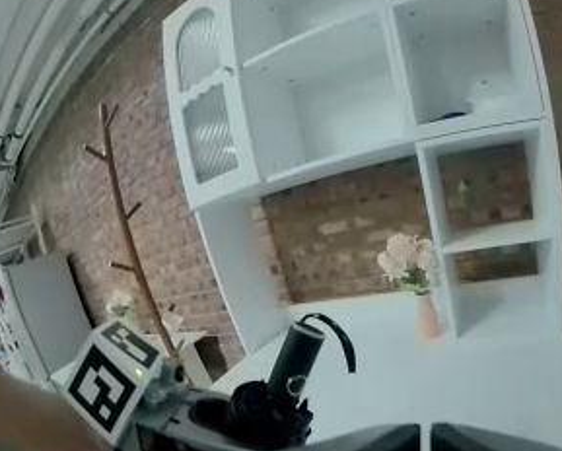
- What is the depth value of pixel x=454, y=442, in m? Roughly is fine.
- 0.07 meters
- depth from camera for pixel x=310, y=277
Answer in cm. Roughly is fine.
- 117 centimeters
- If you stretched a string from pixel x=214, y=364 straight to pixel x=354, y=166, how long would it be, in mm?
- 1360 millimeters
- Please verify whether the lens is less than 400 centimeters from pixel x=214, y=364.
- Yes
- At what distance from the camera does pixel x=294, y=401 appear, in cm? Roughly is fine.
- 24 centimeters
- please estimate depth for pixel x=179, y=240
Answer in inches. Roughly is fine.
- 63 inches
